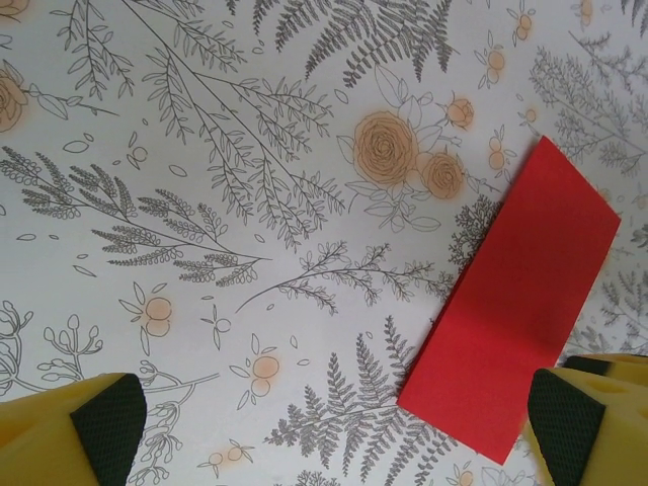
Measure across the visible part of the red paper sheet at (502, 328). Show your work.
Real span ≈ 19.4 cm
Endpoints: (449, 433), (581, 176)
Span in the image = √((581 − 449)² + (433 − 176)²) = 289 px
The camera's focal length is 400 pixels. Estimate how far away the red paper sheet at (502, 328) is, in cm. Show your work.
Depth = focal length × real span / span in the image = 400 × 19.4 / 289 = 26.9 cm
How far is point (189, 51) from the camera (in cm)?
17.4
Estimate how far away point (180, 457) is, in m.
0.179
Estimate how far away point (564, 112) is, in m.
0.267
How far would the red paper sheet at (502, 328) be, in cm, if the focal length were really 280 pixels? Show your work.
Depth = focal length × real span / span in the image = 280 × 19.4 / 289 = 18.8 cm
